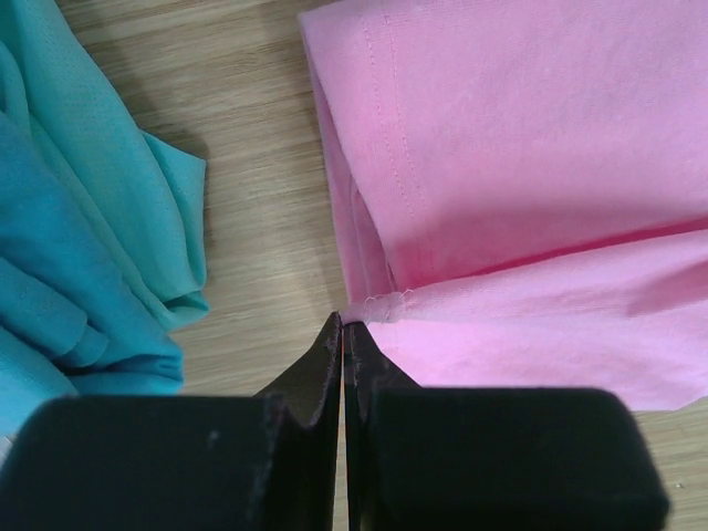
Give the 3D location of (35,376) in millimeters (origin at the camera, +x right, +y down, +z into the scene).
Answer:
(-90, 31, 121)

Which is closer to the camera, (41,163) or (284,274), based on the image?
(41,163)

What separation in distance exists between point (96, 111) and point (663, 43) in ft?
0.614

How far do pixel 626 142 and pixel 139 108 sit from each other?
0.587ft

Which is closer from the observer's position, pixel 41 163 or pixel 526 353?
pixel 41 163

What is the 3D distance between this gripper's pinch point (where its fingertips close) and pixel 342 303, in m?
0.051

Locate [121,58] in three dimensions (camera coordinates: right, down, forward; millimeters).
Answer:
(-76, -68, 139)

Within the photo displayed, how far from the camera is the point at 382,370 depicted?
3.71 inches

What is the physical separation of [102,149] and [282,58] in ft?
0.213

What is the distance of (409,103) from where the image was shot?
15.3 cm

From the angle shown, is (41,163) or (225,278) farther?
(225,278)

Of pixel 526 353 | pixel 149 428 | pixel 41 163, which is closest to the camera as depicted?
pixel 149 428

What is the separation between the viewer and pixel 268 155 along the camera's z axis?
6.33 inches

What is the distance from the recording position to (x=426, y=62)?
0.479 ft

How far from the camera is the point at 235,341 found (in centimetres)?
20.9

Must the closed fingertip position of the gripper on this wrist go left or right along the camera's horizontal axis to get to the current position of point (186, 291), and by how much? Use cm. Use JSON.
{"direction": "left", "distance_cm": 6.1}

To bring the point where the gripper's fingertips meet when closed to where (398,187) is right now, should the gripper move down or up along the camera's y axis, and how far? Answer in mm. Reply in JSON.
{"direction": "up", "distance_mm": 50}

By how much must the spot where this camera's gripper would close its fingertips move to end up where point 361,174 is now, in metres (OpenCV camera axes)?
(0.006, -0.054, 0.016)

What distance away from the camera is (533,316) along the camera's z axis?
0.202 m

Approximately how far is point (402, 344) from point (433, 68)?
12.2 centimetres

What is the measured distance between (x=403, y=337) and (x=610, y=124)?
4.81 inches

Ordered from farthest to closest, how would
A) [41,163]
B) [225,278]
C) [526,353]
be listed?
[526,353] > [225,278] > [41,163]

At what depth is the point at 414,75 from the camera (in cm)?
14.8

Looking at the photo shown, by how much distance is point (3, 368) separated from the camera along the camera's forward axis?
0.378 feet

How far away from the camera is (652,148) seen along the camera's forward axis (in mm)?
166

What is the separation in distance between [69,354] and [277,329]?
0.089m

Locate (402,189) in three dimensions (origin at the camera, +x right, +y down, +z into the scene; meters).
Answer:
(0.018, -0.031, 0.171)
